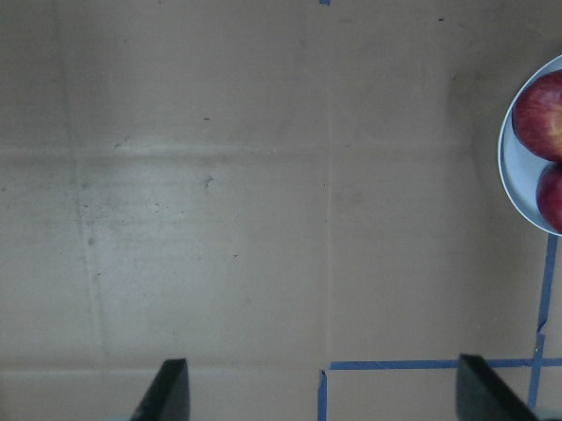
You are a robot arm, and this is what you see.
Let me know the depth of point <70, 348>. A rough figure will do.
about 0.47 meters
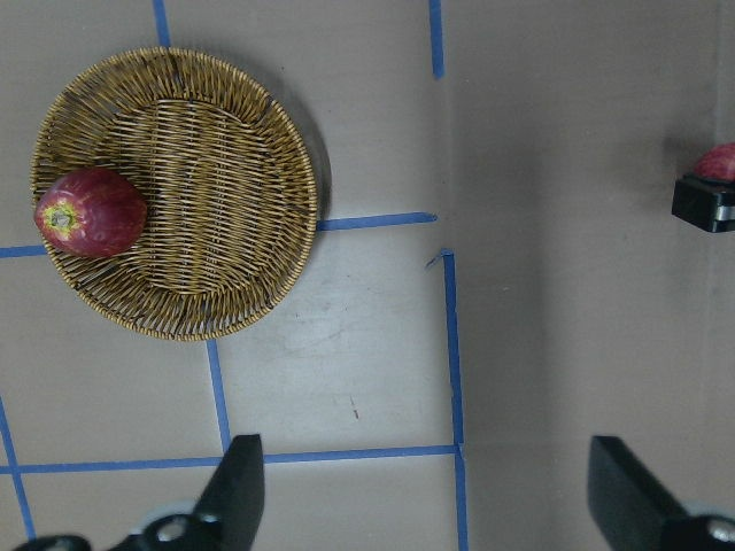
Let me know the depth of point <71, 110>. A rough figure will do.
about 0.46 meters
